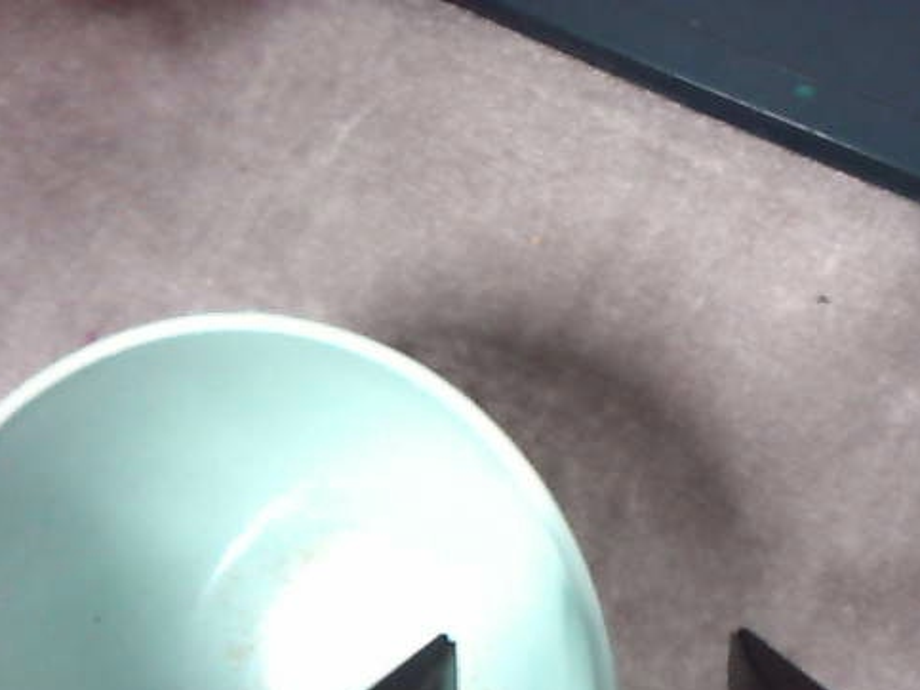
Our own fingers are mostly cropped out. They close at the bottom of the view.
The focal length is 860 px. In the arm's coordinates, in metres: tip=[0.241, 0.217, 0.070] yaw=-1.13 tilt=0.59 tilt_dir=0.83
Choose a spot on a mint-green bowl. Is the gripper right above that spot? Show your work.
Mint-green bowl: pixel (233, 513)
Spot straight below the gripper: (595, 661)
Error right in the image ≈ -0.079 m
Error up in the image ≈ 0.024 m
Image right, in the arm's axes = (cos(yaw), sin(yaw)) = (cos(-1.13), sin(-1.13)) = (0.427, -0.904)
Image up, in the arm's axes = (-sin(yaw), cos(yaw)) = (0.904, 0.427)
Move = error right × image right + error up × image up = -0.079 × (0.427, -0.904) + 0.024 × (0.904, 0.427) = (-0.012, 0.082) m
Target = tip + move = (0.241, 0.217) + (-0.012, 0.082) = (0.229, 0.299) m
Distance to move = √((-0.012)² + 0.082²) = 0.083 m
Lined up (within 0.02 m)? 0.083 ≥ 0.02, so no
